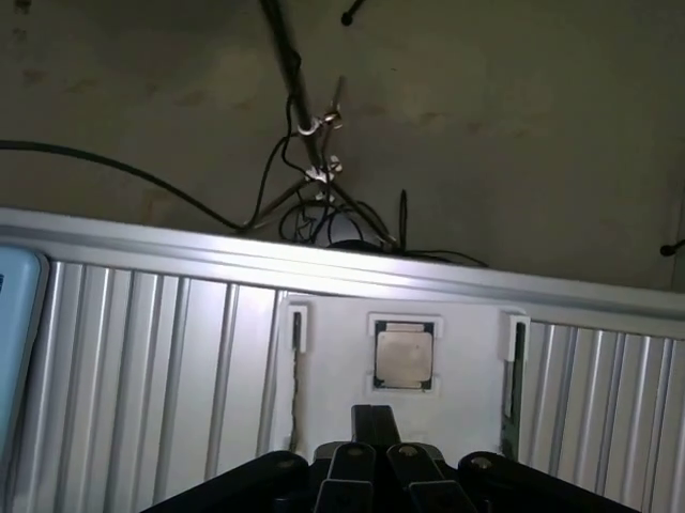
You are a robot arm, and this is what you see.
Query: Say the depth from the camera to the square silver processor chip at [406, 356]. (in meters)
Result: ~0.317 meters
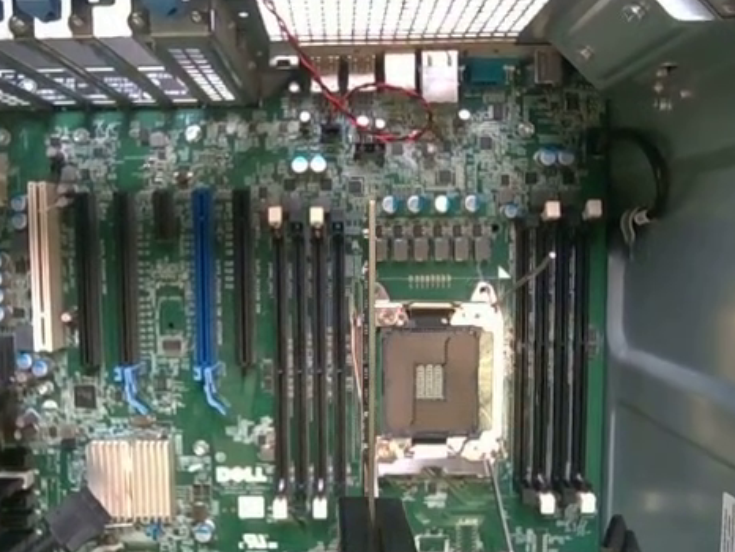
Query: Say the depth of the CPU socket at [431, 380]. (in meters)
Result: ~0.330 meters
